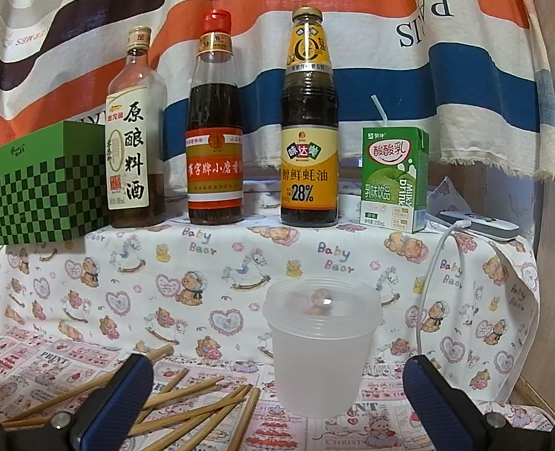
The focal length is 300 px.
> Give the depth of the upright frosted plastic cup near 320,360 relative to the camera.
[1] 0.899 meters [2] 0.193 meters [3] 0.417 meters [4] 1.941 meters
2
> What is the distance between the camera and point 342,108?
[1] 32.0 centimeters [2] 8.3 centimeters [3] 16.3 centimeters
1
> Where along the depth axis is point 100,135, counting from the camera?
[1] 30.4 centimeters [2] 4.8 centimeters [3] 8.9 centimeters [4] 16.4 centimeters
1
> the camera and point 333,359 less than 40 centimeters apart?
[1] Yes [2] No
1
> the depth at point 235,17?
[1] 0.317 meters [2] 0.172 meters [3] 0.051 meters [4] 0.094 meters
1
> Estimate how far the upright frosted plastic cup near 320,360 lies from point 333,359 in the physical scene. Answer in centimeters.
1.0 centimeters
